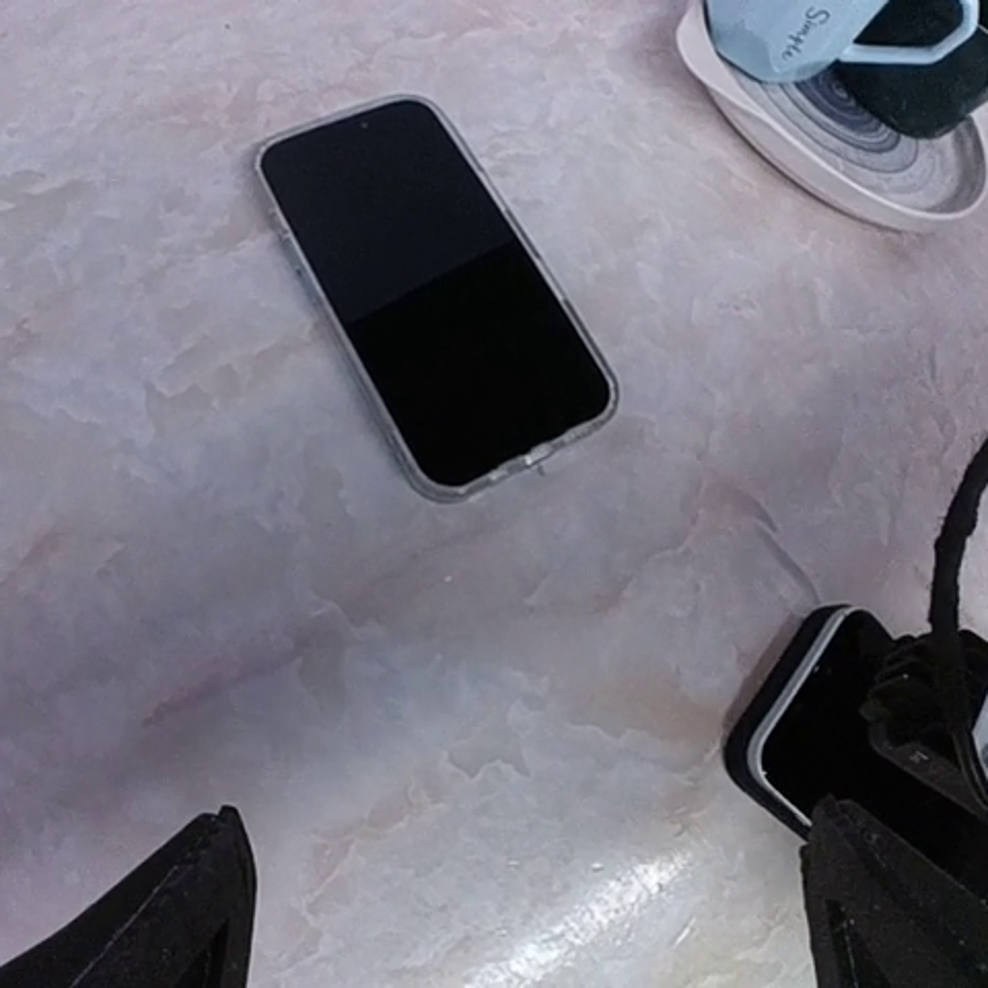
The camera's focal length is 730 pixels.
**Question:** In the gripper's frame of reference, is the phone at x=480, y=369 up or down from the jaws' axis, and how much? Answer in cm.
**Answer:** 2.2 centimetres up

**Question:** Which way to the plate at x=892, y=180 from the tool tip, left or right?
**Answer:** right

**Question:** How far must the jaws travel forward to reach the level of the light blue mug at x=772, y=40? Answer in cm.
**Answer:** 26.4 centimetres

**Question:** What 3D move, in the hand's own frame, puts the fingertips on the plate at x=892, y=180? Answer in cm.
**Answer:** 18.8 centimetres to the right; 9.4 centimetres up; 28.1 centimetres forward

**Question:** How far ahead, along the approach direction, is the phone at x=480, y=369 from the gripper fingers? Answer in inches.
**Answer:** 6.4 inches

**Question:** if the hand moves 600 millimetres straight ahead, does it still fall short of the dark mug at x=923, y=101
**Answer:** no

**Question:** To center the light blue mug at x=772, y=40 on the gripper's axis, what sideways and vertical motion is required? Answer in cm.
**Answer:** 11.4 centimetres to the right; 15.2 centimetres up

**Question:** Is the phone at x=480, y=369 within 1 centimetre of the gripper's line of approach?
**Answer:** no

